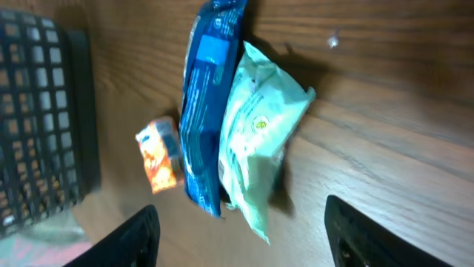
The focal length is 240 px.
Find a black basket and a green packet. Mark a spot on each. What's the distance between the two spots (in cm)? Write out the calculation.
Black basket: at (47, 127), depth ≈ 38.8 cm
Green packet: at (269, 101), depth ≈ 14.0 cm
Difference in the image plane ≈ 32.6 cm
Depth difference = 38.8 − 14.0 = 24.8 cm
Distance = √(difference in the image plane² + depth difference²) = √(32.6² + 24.8²) = 41.0 cm
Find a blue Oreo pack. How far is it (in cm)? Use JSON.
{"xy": [215, 35], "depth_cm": 16.2}
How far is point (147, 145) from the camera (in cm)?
26.5
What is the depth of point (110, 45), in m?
0.34
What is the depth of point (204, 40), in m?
0.17
